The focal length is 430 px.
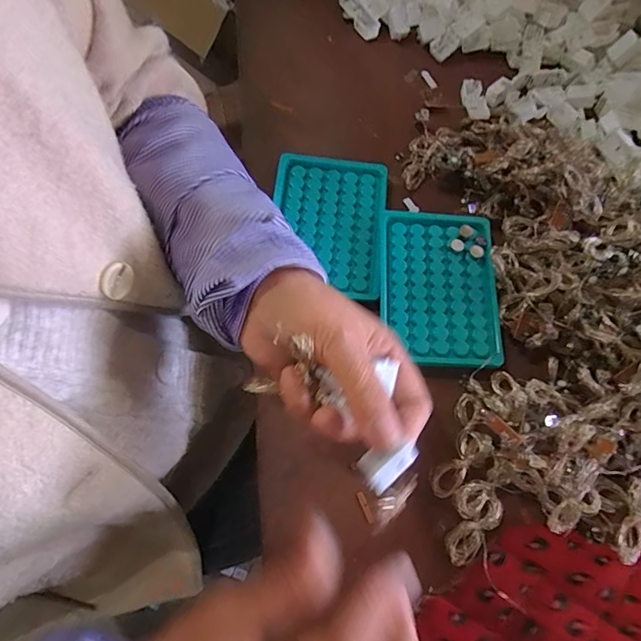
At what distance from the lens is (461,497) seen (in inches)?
11.52

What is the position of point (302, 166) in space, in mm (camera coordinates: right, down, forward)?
(-16, -138, 395)

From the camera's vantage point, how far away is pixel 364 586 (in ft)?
0.599

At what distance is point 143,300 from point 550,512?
307 millimetres

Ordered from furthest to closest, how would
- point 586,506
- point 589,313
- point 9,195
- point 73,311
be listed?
point 589,313 → point 586,506 → point 73,311 → point 9,195

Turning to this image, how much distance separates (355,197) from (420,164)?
0.236 ft

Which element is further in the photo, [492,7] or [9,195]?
[492,7]

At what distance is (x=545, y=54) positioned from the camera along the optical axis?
45.4cm

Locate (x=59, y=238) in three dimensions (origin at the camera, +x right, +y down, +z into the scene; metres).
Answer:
(-0.132, -0.041, 0.226)

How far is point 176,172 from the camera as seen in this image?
0.962 ft

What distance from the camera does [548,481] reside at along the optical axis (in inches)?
11.16

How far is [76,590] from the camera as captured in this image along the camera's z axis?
346 millimetres

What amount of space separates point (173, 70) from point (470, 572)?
0.423 m

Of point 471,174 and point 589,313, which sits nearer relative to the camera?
point 589,313

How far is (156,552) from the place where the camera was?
1.289 feet

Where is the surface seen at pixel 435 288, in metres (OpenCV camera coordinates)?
(0.094, -0.025, 0.351)

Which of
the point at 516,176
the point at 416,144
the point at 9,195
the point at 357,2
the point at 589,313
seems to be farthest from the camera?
the point at 357,2

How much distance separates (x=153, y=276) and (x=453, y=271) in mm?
231

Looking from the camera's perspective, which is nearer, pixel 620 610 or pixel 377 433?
pixel 377 433

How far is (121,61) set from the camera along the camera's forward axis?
0.999 ft

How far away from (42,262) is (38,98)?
75mm

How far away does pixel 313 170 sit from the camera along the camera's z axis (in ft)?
1.295

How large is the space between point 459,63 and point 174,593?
594 millimetres
